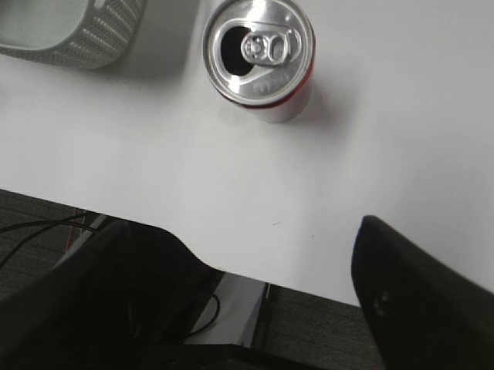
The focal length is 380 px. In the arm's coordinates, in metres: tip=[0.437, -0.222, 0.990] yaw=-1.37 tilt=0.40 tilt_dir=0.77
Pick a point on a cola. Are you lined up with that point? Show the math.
Cola: at (258, 58)
Spot straight below the gripper: (293, 178)
Error right in the image ≈ -0.007 m
Error up in the image ≈ 0.074 m
Image right, in the arm's axes = (cos(yaw), sin(yaw)) = (cos(-1.37), sin(-1.37)) = (0.199, -0.980)
Image up, in the arm's axes = (-sin(yaw), cos(yaw)) = (0.980, 0.199)
Move = error right × image right + error up × image up = -0.007 × (0.199, -0.980) + 0.074 × (0.980, 0.199) = (0.071, 0.022) m
Target = tip + move = (0.437, -0.222) + (0.071, 0.022) = (0.508, -0.200) m
Distance to move = √(0.071² + 0.022²) = 0.074 m
Lined up (within 0.02 m)? 0.074 ≥ 0.02, so no
